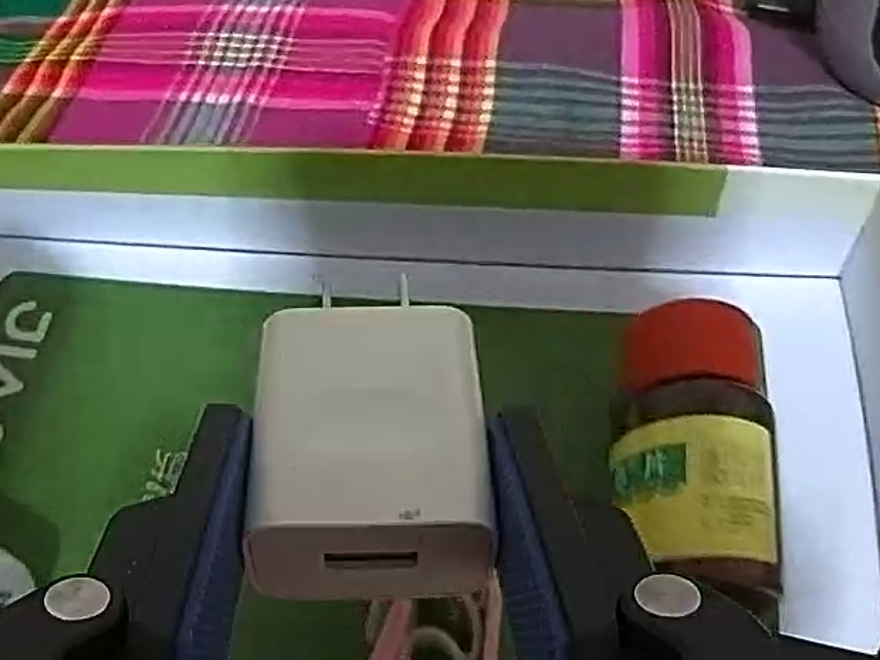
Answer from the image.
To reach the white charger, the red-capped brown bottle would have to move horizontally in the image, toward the left.
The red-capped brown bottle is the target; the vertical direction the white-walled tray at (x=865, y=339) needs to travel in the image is down.
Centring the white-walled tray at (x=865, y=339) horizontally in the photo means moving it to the left.
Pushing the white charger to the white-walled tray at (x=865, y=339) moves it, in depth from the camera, farther
